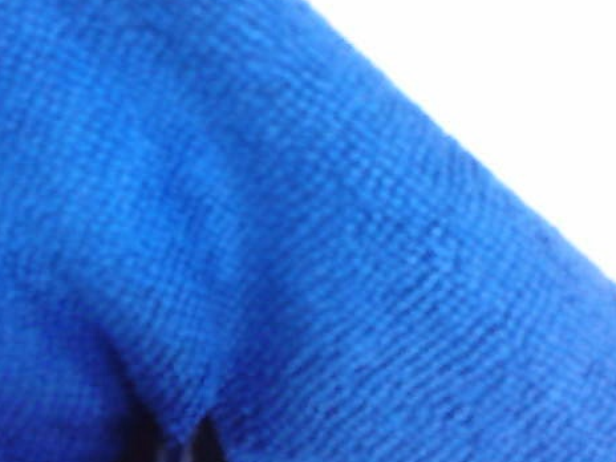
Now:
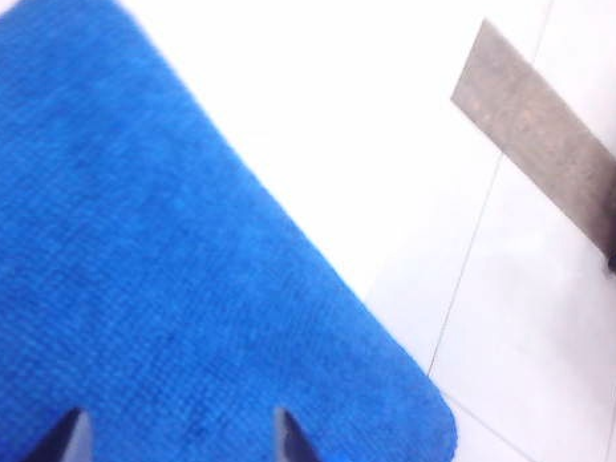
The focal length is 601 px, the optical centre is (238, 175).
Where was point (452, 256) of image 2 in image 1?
out of view
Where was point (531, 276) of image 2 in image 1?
out of view
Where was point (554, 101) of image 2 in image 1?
out of view
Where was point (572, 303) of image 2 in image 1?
out of view
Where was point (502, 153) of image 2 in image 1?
out of view
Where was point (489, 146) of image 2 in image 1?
out of view
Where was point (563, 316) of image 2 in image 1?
out of view
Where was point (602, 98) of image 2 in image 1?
out of view
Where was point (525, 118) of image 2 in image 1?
out of view
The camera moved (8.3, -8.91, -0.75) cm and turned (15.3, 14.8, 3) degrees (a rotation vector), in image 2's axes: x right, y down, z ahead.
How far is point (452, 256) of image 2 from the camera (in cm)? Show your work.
Match in image 1: out of view, so can't triangulate
Estimated depth ≈ 142.3 cm
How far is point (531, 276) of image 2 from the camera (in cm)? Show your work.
Match in image 1: out of view, so can't triangulate
Estimated depth ≈ 155.9 cm
